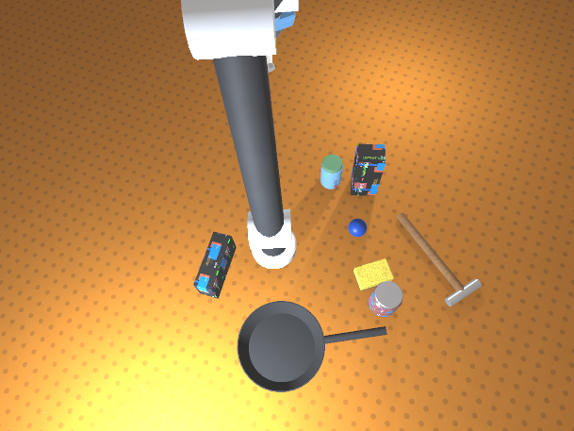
Between the jar at (385, 298) and point (166, 79), the one lying at greater depth is point (166, 79).
Between point (123, 67) and the sponge at (372, 273), the one lying at greater depth is point (123, 67).
Seen from the camera, the hammer at (440, 265) lies at a depth of 123 centimeters.
The depth of the box at (368, 169) is 121 centimeters.
The estimated depth of point (277, 364) from the camera is 115 centimeters.
